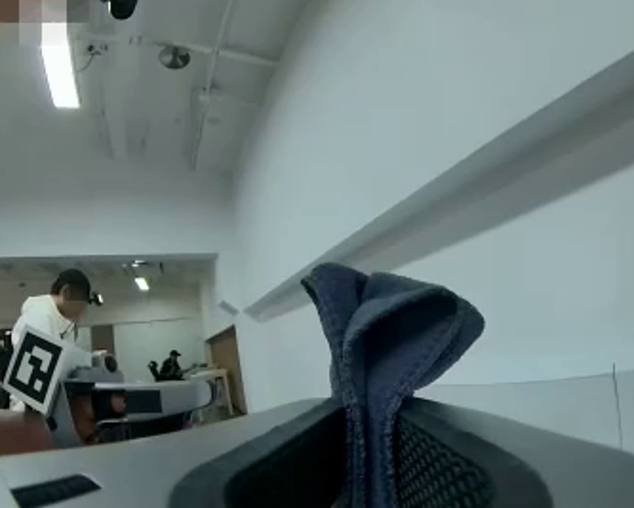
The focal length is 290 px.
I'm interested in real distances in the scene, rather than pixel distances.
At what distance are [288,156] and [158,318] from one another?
6.396 metres

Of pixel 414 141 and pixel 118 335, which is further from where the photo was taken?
pixel 118 335

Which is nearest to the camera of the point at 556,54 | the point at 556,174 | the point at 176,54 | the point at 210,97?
the point at 556,54

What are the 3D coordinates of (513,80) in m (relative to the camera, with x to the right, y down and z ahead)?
(0.426, -0.401, 0.495)

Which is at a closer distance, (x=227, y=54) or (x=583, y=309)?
(x=583, y=309)

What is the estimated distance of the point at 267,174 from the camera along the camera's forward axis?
2157 mm

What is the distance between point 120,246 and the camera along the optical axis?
280.5 centimetres

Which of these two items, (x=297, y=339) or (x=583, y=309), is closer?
(x=583, y=309)

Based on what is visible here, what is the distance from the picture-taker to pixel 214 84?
220.0 cm

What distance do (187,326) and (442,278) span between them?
7.092 metres

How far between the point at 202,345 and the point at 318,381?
586.6 centimetres

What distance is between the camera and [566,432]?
23.8 centimetres

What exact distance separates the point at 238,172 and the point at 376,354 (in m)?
3.309

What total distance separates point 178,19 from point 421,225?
2085mm

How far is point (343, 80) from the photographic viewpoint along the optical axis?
1162mm

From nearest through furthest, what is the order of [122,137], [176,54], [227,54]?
[176,54], [227,54], [122,137]

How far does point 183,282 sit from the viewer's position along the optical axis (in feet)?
23.140

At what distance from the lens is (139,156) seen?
311.0 centimetres

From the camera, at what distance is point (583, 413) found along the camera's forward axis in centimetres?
22.4

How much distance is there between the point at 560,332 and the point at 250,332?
9.729 ft

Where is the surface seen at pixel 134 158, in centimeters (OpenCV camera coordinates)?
(-215.8, -108.8, 310.7)

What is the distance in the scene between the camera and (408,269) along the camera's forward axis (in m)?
1.050

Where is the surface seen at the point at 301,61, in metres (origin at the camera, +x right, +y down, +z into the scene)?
(-0.130, -1.185, 1.608)
